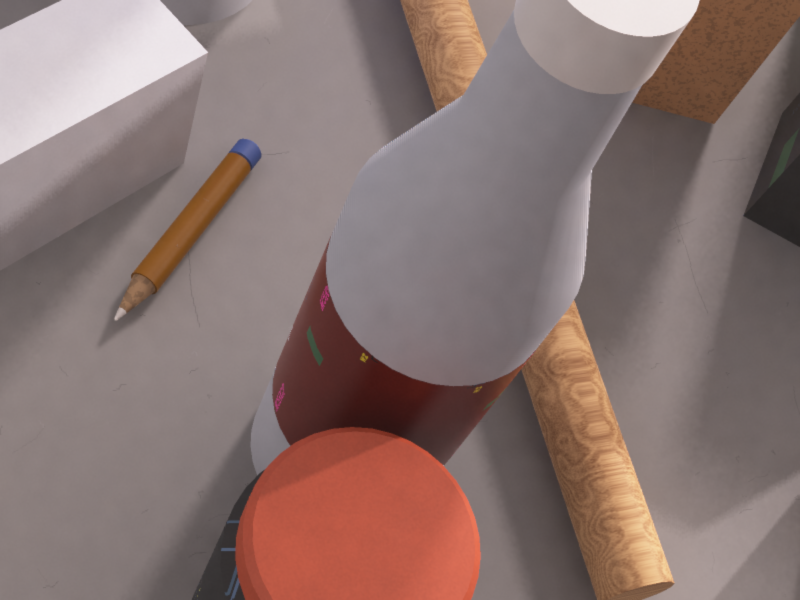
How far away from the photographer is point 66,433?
1.357 ft

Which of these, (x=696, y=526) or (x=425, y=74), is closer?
(x=696, y=526)

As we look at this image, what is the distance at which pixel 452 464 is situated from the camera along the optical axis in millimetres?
443

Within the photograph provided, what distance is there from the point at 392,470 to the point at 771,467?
0.666ft

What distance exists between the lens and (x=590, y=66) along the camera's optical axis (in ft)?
0.792

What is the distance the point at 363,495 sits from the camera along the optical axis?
32.0cm

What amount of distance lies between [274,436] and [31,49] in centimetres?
13.8

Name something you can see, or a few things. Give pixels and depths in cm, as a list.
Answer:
- pen (190, 224): 44.9 cm

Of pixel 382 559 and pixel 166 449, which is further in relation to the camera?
pixel 166 449

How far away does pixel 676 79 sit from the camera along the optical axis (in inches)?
20.68

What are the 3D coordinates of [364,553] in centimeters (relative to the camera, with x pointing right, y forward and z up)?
(-0.8, 31.3, -6.0)

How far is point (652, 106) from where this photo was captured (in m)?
0.541

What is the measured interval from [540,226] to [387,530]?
8.5cm

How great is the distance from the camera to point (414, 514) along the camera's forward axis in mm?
321

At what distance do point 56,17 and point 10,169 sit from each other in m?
0.055

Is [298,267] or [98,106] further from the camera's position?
[298,267]

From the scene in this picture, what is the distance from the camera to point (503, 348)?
1.015 feet

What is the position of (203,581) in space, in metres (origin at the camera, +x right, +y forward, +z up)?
(-0.053, 0.356, -0.075)
